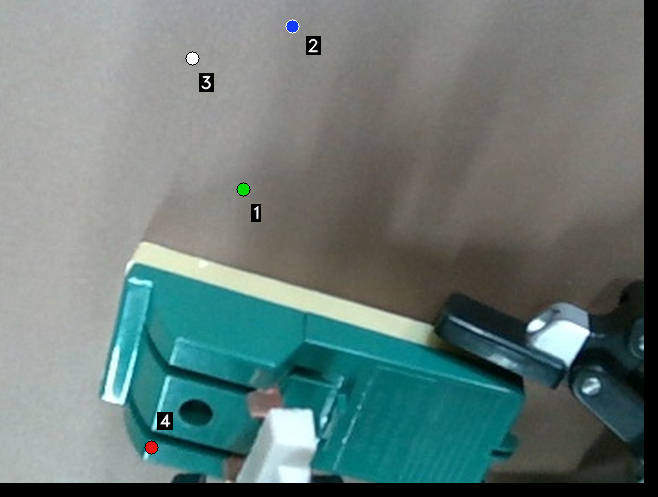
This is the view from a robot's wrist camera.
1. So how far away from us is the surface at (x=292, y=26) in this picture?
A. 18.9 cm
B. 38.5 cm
A
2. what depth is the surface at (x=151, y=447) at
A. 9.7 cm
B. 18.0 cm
B
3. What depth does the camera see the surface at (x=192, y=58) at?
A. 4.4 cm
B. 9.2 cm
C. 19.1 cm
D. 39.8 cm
C
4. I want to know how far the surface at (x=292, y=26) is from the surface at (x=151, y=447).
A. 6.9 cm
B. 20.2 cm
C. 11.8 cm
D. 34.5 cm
C
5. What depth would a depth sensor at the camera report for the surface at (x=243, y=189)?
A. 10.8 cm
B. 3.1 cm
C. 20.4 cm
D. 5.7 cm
C
